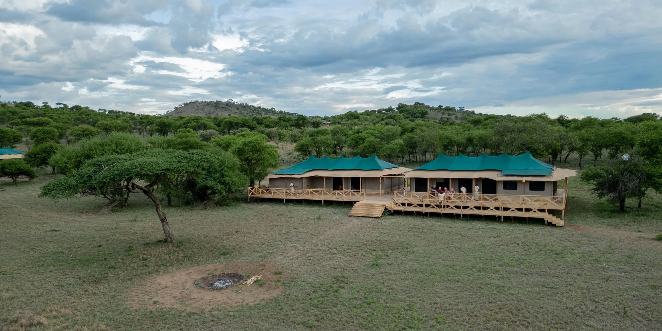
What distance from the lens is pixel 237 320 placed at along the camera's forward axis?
941 centimetres

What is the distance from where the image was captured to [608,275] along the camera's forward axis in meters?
11.7

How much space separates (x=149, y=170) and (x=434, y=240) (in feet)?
39.2

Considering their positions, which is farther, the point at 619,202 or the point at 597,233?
the point at 619,202

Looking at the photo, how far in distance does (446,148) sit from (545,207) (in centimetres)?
2834

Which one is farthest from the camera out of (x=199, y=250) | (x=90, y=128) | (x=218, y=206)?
(x=90, y=128)

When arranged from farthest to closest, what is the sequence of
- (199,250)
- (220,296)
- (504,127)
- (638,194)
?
(504,127)
(638,194)
(199,250)
(220,296)

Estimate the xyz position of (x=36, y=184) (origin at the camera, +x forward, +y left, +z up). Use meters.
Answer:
(36.09, 28.38, -1.87)

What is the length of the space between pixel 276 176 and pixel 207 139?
110 feet

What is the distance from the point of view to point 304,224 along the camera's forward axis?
65.9 ft

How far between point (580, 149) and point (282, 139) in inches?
1608

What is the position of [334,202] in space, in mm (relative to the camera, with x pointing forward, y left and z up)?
(26703, -254, -2606)

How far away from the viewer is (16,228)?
64.5 feet

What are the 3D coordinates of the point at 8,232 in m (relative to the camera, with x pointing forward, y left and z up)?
(18.92, 16.31, -3.36)

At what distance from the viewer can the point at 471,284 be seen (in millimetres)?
11273

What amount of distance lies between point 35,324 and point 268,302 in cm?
566

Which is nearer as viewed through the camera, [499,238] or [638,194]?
[499,238]

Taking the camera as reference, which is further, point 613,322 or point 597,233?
point 597,233

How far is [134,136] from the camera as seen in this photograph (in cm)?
2967

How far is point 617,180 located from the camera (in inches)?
789

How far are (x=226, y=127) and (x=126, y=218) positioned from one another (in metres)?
55.8

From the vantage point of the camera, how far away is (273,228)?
1933 centimetres

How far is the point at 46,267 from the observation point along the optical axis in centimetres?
1338
